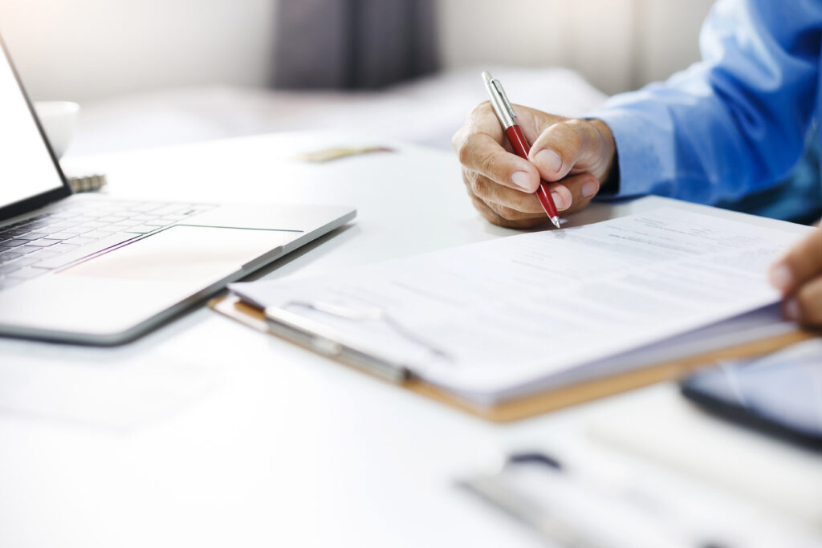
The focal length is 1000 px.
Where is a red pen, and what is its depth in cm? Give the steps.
Pixel: (517, 138)
Endpoints: (486, 72), (558, 227)
Size in the image = sqrt((558 - 486)^2 + (227 - 72)^2) = 171 px
Real size: about 13.2 cm
Distance = focal length * real size / size in the image = 1000 * 13.2 / 171 = 77.2 cm
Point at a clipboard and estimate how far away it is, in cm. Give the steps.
Pixel: (524, 402)
Endpoints: (208, 303), (812, 336)
Size in the image = sqrt((812 - 208)^2 + (336 - 303)^2) = 605 px
Real size: about 29.4 cm
Distance = focal length * real size / size in the image = 1000 * 29.4 / 605 = 48.6 cm
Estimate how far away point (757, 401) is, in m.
0.441
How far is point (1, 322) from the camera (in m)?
0.562
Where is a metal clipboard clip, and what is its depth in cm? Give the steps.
Pixel: (339, 342)
Endpoints: (264, 312), (449, 360)
Size in the image = sqrt((449 - 264)^2 + (360 - 312)^2) = 191 px
Real size: about 10.1 cm
Distance = focal length * real size / size in the image = 1000 * 10.1 / 191 = 52.9 cm
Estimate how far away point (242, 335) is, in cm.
56.1
